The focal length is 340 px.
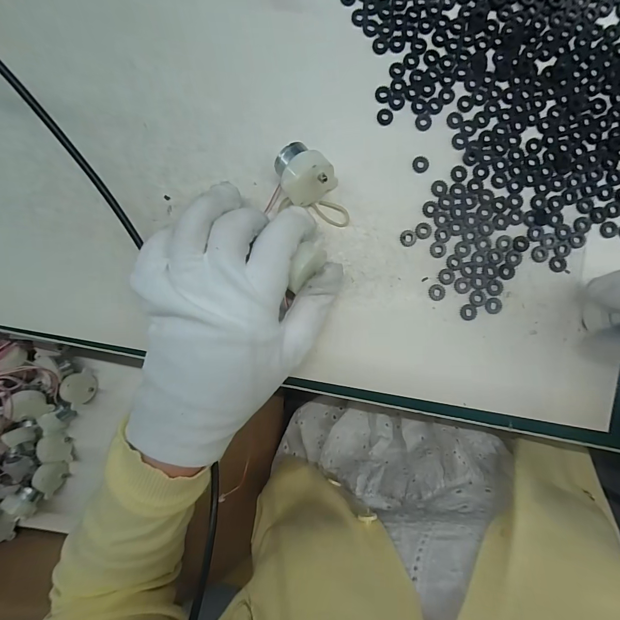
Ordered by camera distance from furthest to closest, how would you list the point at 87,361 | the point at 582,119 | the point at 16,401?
the point at 87,361
the point at 16,401
the point at 582,119

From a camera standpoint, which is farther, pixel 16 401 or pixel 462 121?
pixel 16 401

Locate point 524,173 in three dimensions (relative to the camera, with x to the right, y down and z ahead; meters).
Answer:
(0.141, -0.090, 0.221)

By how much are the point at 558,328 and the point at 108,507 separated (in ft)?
1.024

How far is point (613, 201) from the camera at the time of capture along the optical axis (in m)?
0.220

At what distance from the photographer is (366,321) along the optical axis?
0.223 metres

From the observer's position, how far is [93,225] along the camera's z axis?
22.6 centimetres

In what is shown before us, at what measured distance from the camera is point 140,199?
8.84 inches

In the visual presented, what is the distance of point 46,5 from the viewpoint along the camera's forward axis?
22.9 cm

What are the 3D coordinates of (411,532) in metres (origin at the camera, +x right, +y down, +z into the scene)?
(0.063, 0.139, 0.210)

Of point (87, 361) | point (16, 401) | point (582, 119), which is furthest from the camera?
point (87, 361)

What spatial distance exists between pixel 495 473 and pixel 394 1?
34.4 cm

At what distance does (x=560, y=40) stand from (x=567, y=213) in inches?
4.46

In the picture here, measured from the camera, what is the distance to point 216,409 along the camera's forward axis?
18.1 cm

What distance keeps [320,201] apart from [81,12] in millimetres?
208

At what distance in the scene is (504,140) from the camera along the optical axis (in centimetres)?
22.1

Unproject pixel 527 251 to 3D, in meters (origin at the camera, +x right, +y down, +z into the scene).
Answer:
(0.144, -0.039, 0.222)

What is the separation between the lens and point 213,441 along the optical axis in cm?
18.5

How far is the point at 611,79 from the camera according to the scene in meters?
0.220

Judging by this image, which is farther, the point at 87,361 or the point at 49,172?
the point at 87,361

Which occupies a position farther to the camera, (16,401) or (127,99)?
(16,401)

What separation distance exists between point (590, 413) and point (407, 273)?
15.3 centimetres

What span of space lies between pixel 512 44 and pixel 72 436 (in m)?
0.530
